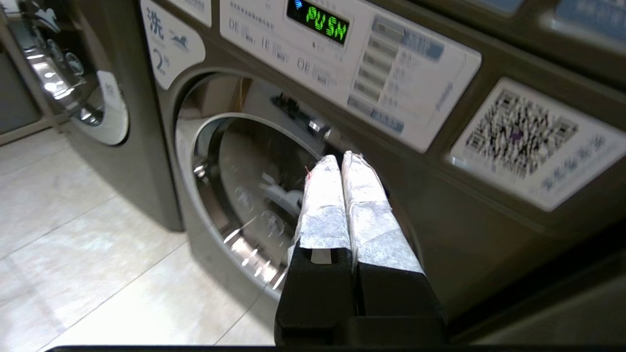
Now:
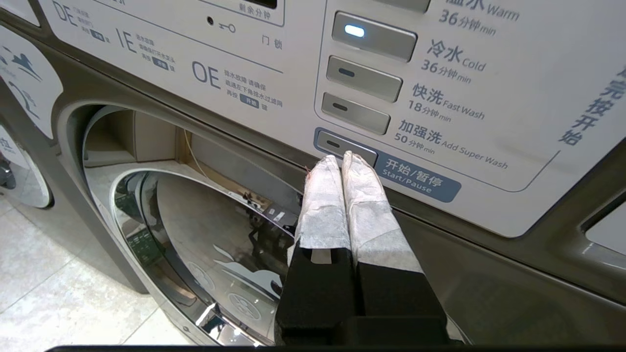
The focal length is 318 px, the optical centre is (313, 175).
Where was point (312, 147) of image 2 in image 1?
[345, 105]
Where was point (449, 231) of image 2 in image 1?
[400, 151]
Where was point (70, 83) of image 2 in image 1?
[212, 57]
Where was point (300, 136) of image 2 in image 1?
[341, 99]
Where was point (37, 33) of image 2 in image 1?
[205, 30]
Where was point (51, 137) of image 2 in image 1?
[166, 88]
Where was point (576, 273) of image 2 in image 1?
[448, 171]
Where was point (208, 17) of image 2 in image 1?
[313, 42]
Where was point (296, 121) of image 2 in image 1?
[341, 92]
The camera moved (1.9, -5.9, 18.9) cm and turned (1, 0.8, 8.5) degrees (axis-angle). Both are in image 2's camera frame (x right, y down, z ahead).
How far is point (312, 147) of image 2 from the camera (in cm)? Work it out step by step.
Match in image 1: (345, 105)
Lens distortion: small
Corrected for the turn = (345, 105) rotated by (-1, -0.8, -8.5) degrees = (330, 107)
Parallax in y = 107 − 147 = -40 px
Pixels from centre = 107 − 175 = -68 px
Depth = (focal length × move down − pixels from centre × move ahead) ÷ parallax = (318 × (-5.9) − (-68) × 18.9) ÷ (-40) = (-1876.2 − (-1285.2)) ÷ (-40) = -591 ÷ (-40) = 14.8 cm
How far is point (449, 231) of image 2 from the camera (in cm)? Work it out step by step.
Match in image 1: (400, 151)
Lens distortion: small
Corrected for the turn = (400, 151) rotated by (-1, -0.8, -8.5) degrees = (391, 144)
Parallax in y = 144 − 231 = -87 px
Pixels from centre = 144 − 175 = -31 px
Depth = (focal length × move down − pixels from centre × move ahead) ÷ parallax = (318 × (-5.9) − (-31) × 18.9) ÷ (-87) = (-1876.2 − (-585.9)) ÷ (-87) = -1290.3 ÷ (-87) = 14.8 cm
